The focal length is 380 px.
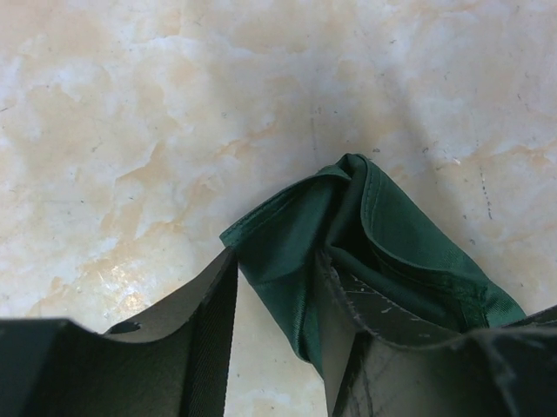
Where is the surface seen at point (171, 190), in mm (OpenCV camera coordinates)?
(-49, -8, 172)

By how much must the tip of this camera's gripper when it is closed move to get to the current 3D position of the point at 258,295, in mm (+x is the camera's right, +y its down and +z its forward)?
(-7, 17, 7)

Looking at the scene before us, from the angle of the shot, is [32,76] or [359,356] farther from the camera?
[32,76]

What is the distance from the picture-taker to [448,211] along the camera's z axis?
0.172 metres

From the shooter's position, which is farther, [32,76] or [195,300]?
[32,76]

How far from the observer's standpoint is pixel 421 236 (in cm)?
15.2

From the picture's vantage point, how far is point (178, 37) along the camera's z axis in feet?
0.557

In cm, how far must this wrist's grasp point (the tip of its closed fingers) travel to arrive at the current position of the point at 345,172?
4.6

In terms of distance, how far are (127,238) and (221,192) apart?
1.92 inches

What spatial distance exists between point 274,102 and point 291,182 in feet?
0.122

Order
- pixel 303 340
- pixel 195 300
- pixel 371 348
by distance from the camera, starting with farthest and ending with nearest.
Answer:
pixel 303 340
pixel 195 300
pixel 371 348

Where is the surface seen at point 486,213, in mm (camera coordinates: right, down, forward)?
(95, 2, 171)

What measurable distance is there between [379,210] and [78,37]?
155 millimetres

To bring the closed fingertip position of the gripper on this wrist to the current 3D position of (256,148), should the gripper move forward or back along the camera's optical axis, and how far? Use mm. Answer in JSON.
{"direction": "forward", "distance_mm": 22}

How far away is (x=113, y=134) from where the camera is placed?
172 mm

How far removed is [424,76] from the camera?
0.555 ft

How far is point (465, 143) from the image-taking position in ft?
0.558

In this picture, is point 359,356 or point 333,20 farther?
point 333,20

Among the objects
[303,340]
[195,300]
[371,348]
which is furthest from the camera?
[303,340]

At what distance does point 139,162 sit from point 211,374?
0.113m

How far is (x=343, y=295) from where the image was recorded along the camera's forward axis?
0.096 m

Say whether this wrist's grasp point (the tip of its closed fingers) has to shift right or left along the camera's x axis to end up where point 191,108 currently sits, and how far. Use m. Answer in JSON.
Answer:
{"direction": "left", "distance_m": 0.039}

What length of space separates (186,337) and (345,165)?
0.113 m

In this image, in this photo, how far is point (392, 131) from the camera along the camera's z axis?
17.0cm

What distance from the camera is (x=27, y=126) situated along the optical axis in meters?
0.172

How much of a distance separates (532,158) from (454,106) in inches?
1.68

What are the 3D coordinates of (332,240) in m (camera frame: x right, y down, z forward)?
(0.020, 0.012, 0.142)
